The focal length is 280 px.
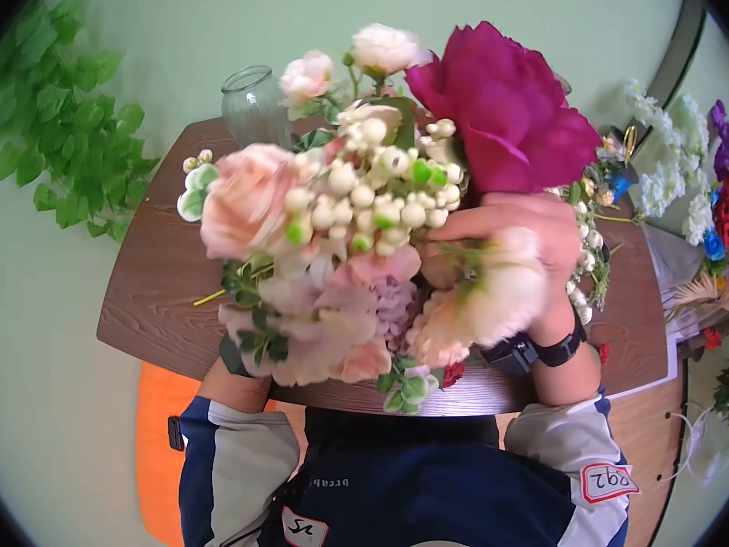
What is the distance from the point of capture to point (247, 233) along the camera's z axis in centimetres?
10.9

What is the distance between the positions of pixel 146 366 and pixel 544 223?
0.978 m

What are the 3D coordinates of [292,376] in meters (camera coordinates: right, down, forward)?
(-0.040, 0.057, 0.143)

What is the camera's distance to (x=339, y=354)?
13.5cm

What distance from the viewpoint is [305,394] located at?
0.323m

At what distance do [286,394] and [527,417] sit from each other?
1.013 feet

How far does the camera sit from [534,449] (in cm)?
23.6

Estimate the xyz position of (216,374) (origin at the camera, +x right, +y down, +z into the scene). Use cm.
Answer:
(-17.5, 12.1, 28.3)

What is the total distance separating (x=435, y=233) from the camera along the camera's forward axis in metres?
0.143

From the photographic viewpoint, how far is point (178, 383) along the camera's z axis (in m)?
0.624

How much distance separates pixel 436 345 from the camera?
13.9cm

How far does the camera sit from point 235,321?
129mm

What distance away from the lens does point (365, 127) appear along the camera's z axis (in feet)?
0.323

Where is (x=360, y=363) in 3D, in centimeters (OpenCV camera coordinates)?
(-0.2, 5.1, 15.3)

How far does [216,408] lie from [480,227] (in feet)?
1.040
